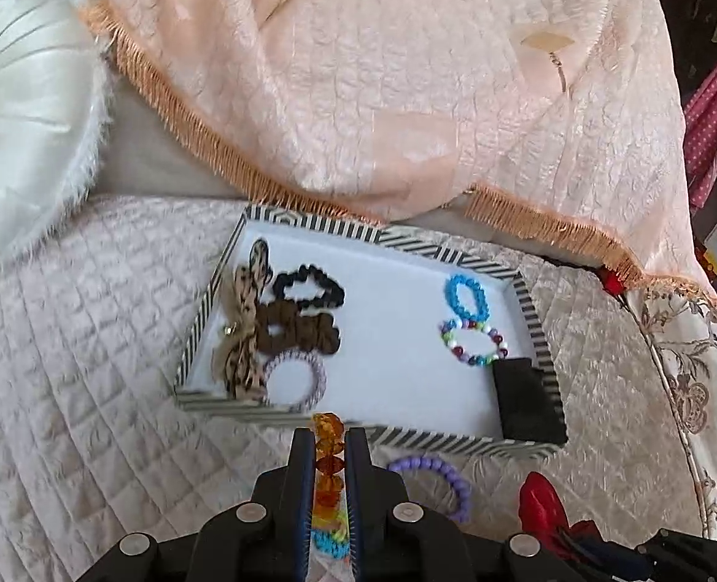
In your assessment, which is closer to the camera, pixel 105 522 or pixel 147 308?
pixel 105 522

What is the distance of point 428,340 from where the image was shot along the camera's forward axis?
36.6cm

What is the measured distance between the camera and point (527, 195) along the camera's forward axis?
0.466m

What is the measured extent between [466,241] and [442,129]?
16.9 cm

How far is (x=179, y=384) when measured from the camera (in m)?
0.237

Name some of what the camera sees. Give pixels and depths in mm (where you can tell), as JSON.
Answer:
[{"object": "peach fringed cloth", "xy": [423, 72], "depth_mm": 393}, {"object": "blue bracelet", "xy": [466, 294]}]

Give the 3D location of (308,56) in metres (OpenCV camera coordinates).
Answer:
(-0.052, -0.278, 0.379)

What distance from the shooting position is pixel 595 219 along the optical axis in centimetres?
48.0

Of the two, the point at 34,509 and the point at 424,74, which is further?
the point at 424,74

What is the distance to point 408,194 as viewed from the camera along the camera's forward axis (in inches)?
17.59

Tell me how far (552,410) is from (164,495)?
317 mm

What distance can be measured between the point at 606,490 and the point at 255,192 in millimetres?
542

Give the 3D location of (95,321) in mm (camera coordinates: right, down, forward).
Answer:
(-243, 21, 289)

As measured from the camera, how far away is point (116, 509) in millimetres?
186

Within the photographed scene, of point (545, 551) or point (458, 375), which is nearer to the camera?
point (545, 551)

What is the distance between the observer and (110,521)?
0.178 meters

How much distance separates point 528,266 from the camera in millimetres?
527

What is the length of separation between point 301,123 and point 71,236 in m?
0.303
